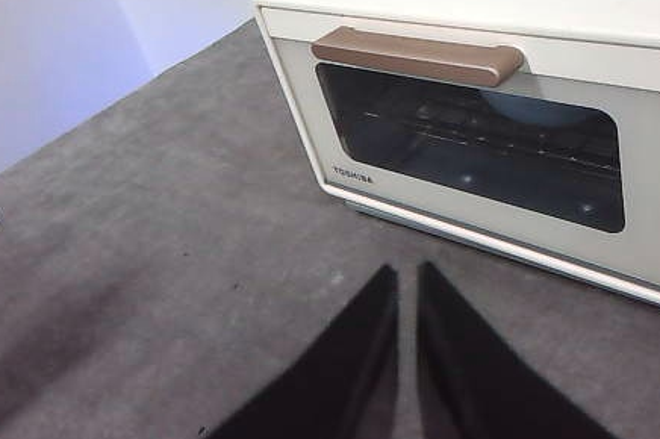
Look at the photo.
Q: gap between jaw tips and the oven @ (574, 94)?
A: The oven @ (574, 94) is 24.8cm away.
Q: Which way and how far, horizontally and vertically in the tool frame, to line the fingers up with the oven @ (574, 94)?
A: It's 8.7cm right and 4.3cm down.
